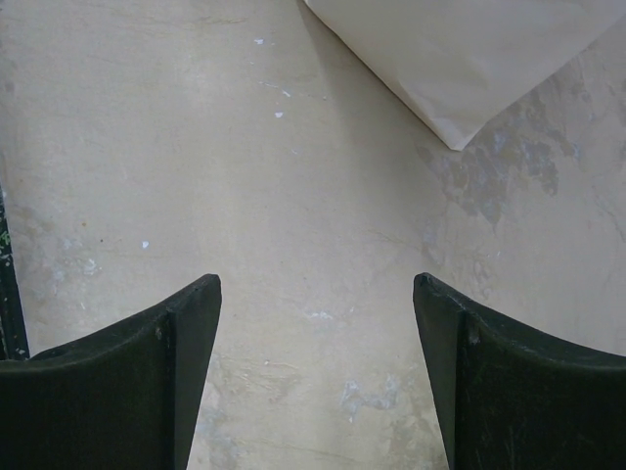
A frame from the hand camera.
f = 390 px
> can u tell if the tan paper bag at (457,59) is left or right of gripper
I'm going with right.
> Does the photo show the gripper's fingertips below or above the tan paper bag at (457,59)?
In the photo, the gripper's fingertips are below the tan paper bag at (457,59).
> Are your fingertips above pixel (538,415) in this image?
Yes.
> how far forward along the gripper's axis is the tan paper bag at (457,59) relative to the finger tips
About 19.4 centimetres.
